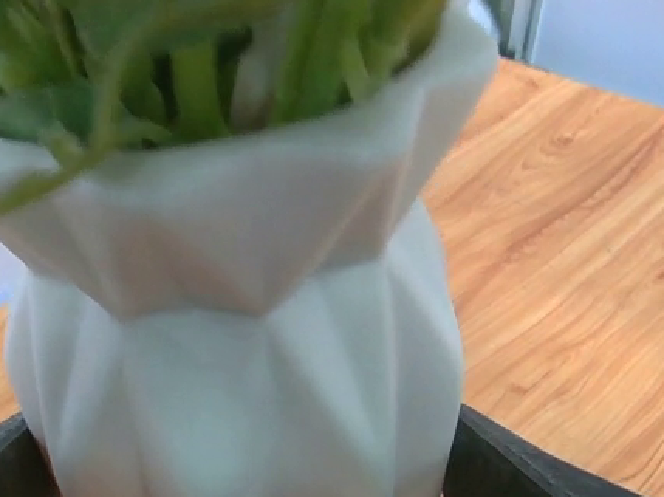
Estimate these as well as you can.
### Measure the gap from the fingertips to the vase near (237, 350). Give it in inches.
The fingertips are 2.8 inches from the vase near (237, 350).

